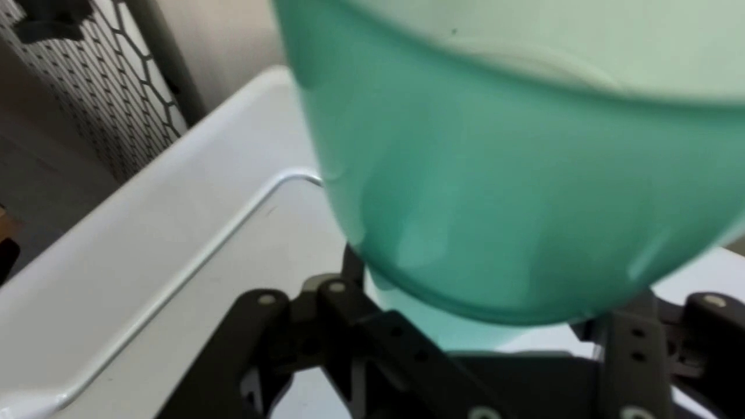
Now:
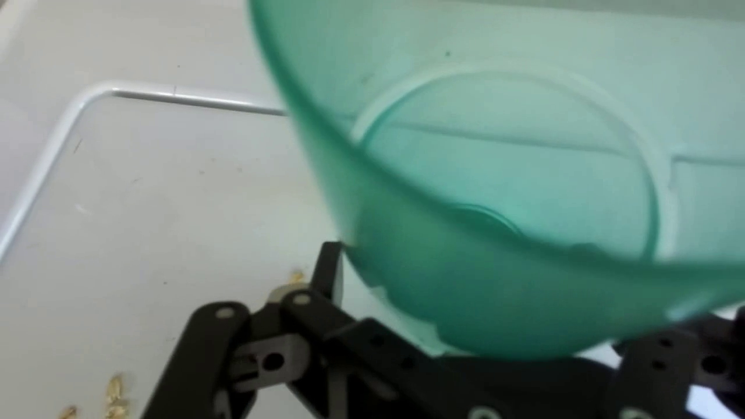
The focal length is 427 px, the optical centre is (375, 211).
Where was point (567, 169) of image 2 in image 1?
hidden
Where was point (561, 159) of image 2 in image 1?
hidden
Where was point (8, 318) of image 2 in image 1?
[180, 333]
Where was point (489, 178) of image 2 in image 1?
hidden
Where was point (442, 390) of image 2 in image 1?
on the gripper
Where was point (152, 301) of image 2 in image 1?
hidden
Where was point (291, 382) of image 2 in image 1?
on the gripper
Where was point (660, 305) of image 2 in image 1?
on the gripper
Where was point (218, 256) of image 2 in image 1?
hidden
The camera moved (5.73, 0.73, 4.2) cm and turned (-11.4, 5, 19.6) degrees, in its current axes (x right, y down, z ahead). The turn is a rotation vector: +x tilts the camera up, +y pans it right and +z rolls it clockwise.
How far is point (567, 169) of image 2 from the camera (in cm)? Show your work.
Match in image 1: hidden, so can't triangulate
Depth by eye: about 18.9 cm
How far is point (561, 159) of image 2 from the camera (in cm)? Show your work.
Match in image 1: hidden, so can't triangulate
Depth by eye: about 19.1 cm
